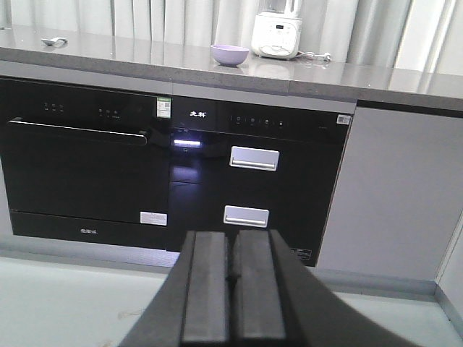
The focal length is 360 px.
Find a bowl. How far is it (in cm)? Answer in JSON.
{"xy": [229, 55], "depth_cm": 118.6}
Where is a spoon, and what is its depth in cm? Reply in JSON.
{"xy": [53, 41], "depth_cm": 122.9}
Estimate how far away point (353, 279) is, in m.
1.424
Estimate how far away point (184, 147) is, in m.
1.217
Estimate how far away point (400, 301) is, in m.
1.444
